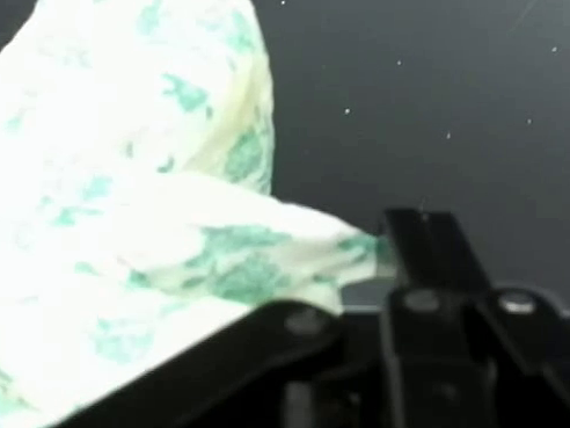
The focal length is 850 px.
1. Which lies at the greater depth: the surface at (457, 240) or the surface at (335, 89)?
The surface at (335, 89)
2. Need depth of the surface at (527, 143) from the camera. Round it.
Approximately 37 centimetres
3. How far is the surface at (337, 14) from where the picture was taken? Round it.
Approximately 37 centimetres
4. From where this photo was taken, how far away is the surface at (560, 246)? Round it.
Approximately 37 centimetres
